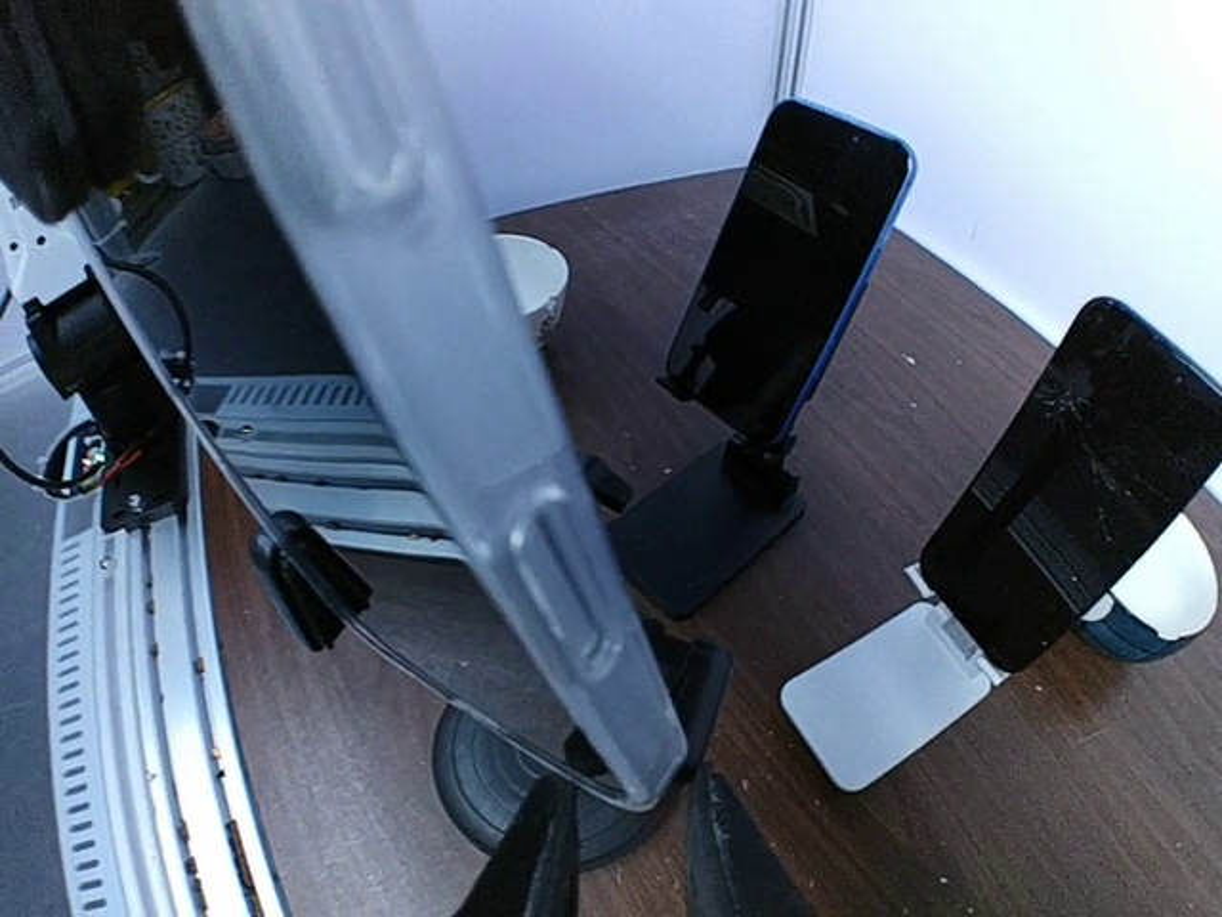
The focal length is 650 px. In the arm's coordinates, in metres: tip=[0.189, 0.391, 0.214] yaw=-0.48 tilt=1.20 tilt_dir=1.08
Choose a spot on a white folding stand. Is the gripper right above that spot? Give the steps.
White folding stand: pixel (898, 686)
Where the gripper would land: (631, 802)
Error right in the image ~ 0.142 m
Error up in the image ~ 0.098 m
Image right, in the arm's axes = (cos(yaw), sin(yaw)) = (cos(-0.48), sin(-0.48)) = (0.887, -0.462)
Image up, in the arm's axes = (-sin(yaw), cos(yaw)) = (0.462, 0.887)
Move = error right * image right + error up * image up = 0.142 * (0.887, -0.462) + 0.098 * (0.462, 0.887) = (0.171, 0.021) m
Target = tip + move = (0.189, 0.391) + (0.171, 0.021) = (0.360, 0.412) m
Length of the move = sqrt(0.171**2 + 0.021**2) = 0.172 m
Lined up (within 0.02 m)? 0.172 >= 0.02, so no
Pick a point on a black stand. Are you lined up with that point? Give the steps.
Black stand: pixel (707, 524)
Where the gripper would land: (631, 802)
Error right in the image ~ 0.050 m
Error up in the image ~ 0.203 m
Image right, in the arm's axes = (cos(yaw), sin(yaw)) = (cos(-0.48), sin(-0.48)) = (0.887, -0.462)
Image up, in the arm's axes = (-sin(yaw), cos(yaw)) = (0.462, 0.887)
Move = error right * image right + error up * image up = 0.050 * (0.887, -0.462) + 0.203 * (0.462, 0.887) = (0.138, 0.157) m
Target = tip + move = (0.189, 0.391) + (0.138, 0.157) = (0.327, 0.548) m
Length of the move = sqrt(0.138**2 + 0.157**2) = 0.209 m
Lined up (within 0.02 m)? 0.209 >= 0.02, so no
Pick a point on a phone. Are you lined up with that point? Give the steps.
Phone: pixel (1110, 447)
Where the gripper would land: (631, 802)
Error right in the image ~ 0.165 m
Error up in the image ~ 0.098 m
Image right, in the arm's axes = (cos(yaw), sin(yaw)) = (cos(-0.48), sin(-0.48)) = (0.887, -0.462)
Image up, in the arm's axes = (-sin(yaw), cos(yaw)) = (0.462, 0.887)
Move = error right * image right + error up * image up = 0.165 * (0.887, -0.462) + 0.098 * (0.462, 0.887) = (0.192, 0.011) m
Target = tip + move = (0.189, 0.391) + (0.192, 0.011) = (0.381, 0.402) m
Length of the move = sqrt(0.192**2 + 0.011**2) = 0.192 m
Lined up (within 0.02 m)? 0.192 >= 0.02, so no
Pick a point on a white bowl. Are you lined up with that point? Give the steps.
White bowl: pixel (537, 268)
Where the gripper would land: (631, 802)
Error right in the image ~ -0.060 m
Error up in the image ~ 0.395 m
Image right, in the arm's axes = (cos(yaw), sin(yaw)) = (cos(-0.48), sin(-0.48)) = (0.887, -0.462)
Image up, in the arm's axes = (-sin(yaw), cos(yaw)) = (0.462, 0.887)
Move = error right * image right + error up * image up = -0.060 * (0.887, -0.462) + 0.395 * (0.462, 0.887) = (0.129, 0.378) m
Target = tip + move = (0.189, 0.391) + (0.129, 0.378) = (0.318, 0.769) m
Length of the move = sqrt(0.129**2 + 0.378**2) = 0.399 m
Lined up (within 0.02 m)? 0.399 >= 0.02, so no
